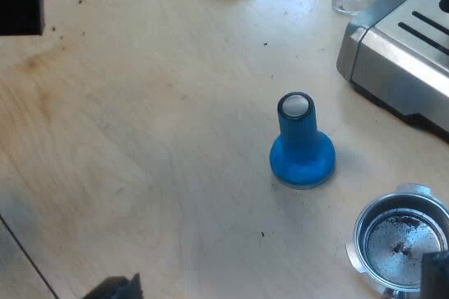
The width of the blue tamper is 43 mm.
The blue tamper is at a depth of 359 mm.
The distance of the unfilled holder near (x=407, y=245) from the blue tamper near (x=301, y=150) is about 103 mm.
